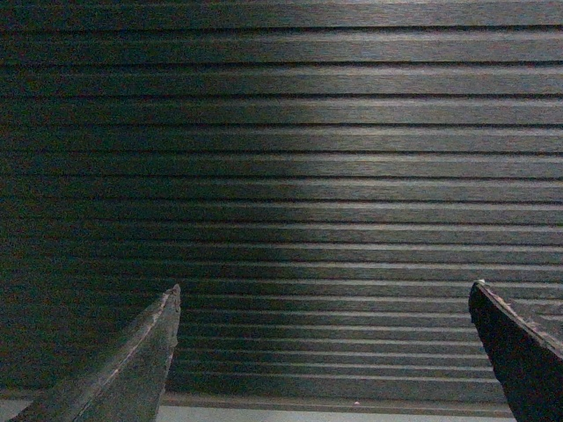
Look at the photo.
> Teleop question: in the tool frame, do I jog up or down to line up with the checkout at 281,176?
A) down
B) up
A
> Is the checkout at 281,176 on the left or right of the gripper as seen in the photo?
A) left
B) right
A
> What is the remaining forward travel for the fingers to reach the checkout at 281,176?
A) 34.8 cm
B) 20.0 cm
B
